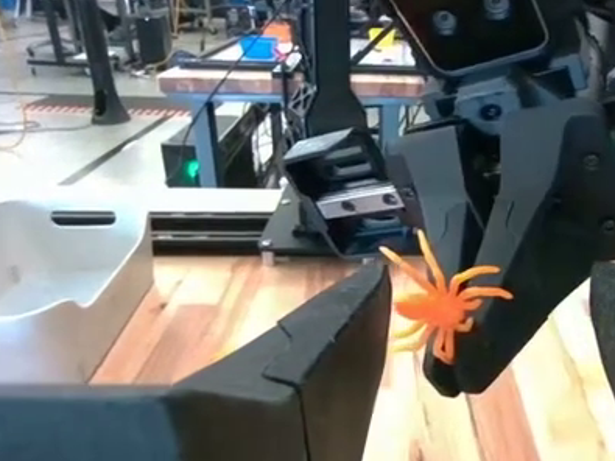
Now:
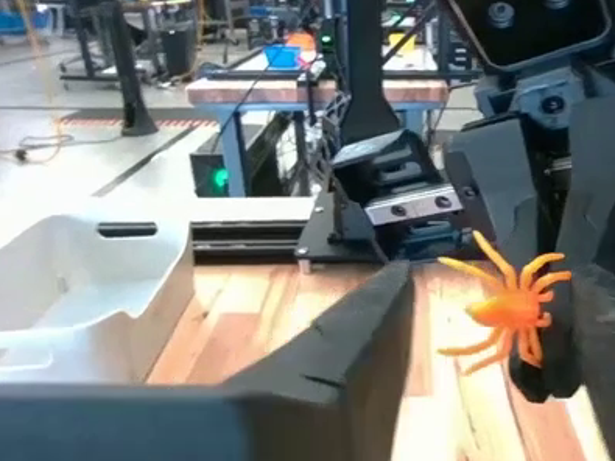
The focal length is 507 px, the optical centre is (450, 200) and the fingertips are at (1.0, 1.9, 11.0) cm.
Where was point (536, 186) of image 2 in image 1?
[468, 190]
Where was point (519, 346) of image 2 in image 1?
[434, 343]
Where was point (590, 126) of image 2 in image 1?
[520, 136]
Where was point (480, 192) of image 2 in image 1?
[417, 194]
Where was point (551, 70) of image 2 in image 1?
[490, 79]
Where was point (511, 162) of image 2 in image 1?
[446, 167]
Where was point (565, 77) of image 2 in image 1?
[502, 86]
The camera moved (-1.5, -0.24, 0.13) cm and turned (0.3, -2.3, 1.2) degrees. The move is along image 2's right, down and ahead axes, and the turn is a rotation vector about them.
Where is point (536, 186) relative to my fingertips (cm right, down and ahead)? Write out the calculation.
Match in image 1: (468, 190)
Lens distortion: small
Without the rotation = (468, 190) rotated by (-0.3, 2.3, -1.2) degrees = (488, 192)
Disparity in x = 488 - 536 = -48 px
Pixels from centre = 488 - 450 = 38 px
Depth = (focal length × move right - pixels from centre × move ahead) / disparity = (507 × (-1.5) - 38 × 0.13) / (-48) = (-760.5 - 4.94) / (-48) = -765.44 / (-48) = 15.9 cm
Right of the camera = (x - centre x) × depth / focal length = (536 - 450) × 15.9 / 507 = 2.7 cm
Down from the camera = (y - centre y) × depth / focal length = (186 - 200) × 15.9 / 507 = -0.4 cm
Offset = (right, down, depth) - fingertips = (2.7, -0.4, 15.9) - (1.0, 1.9, 11.0) = (1.7, -2.3, 4.9) cm
Would closing now pinch that exact spot? no
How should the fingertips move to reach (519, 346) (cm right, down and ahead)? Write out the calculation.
Match in image 1: (434, 343)
Lens distortion: small
Without the rotation = (434, 343) rotated by (-0.3, 2.3, -1.2) degrees = (457, 346)
Disparity in x = 457 - 519 = -62 px
Pixels from centre = 457 - 450 = 7 px
Depth = (focal length × move right - pixels from centre × move ahead) / disparity = (507 × (-1.5) - 7 × 0.13) / (-62) = (-760.5 - 0.91) / (-62) = -761.41 / (-62) = 12.3 cm
Right of the camera = (x - centre x) × depth / focal length = (519 - 450) × 12.3 / 507 = 1.7 cm
Down from the camera = (y - centre y) × depth / focal length = (346 - 200) × 12.3 / 507 = 3.5 cm
Offset = (right, down, depth) - fingertips = (1.7, 3.5, 12.3) - (1.0, 1.9, 11.0) = (0.7, 1.6, 1.3) cm
Would closing now pinch that exact spot? no
